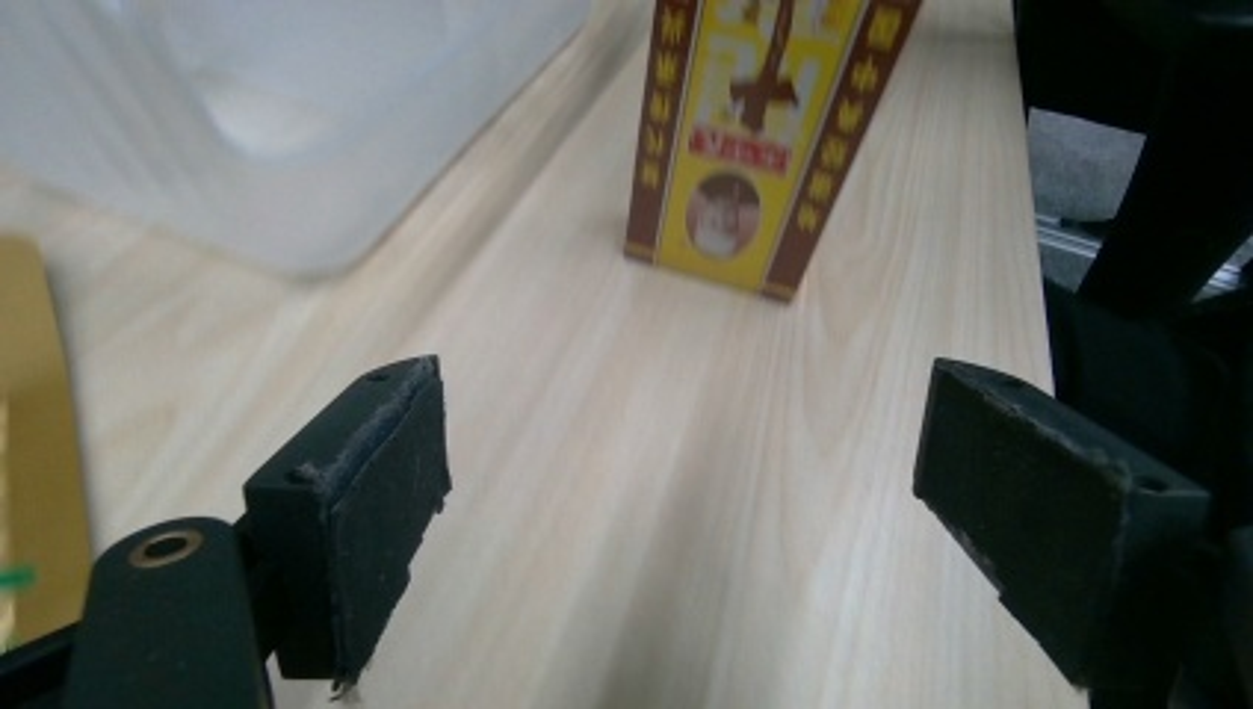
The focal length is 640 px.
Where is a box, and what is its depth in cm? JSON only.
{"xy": [766, 69], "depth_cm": 15.8}
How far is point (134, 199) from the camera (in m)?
0.20
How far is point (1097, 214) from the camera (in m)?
1.42
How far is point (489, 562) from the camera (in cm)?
15.4
